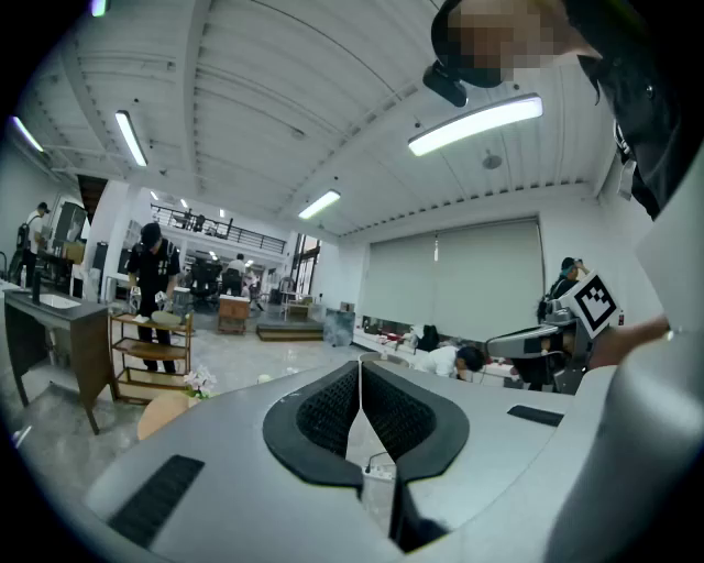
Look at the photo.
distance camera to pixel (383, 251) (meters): 3.9
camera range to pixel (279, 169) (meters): 2.1
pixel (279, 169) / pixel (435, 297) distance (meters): 3.3
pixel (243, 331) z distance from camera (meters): 3.1
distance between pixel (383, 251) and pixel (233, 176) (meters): 3.4
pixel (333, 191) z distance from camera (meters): 2.2
